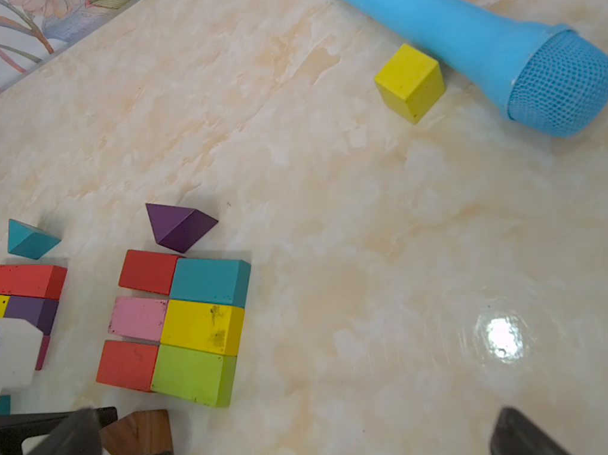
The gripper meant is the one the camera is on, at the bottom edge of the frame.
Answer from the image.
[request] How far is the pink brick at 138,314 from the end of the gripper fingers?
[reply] 254 millimeters.
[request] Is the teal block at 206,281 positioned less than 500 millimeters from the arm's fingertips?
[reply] Yes.
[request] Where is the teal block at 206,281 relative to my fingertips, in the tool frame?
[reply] Left by 66 millimeters, then down by 87 millimeters, then forward by 177 millimeters.
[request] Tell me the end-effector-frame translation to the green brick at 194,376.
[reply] Left by 70 millimeters, then down by 128 millimeters, then forward by 133 millimeters.
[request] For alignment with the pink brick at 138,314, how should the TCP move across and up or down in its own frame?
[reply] Left by 125 millimeters, then down by 122 millimeters.
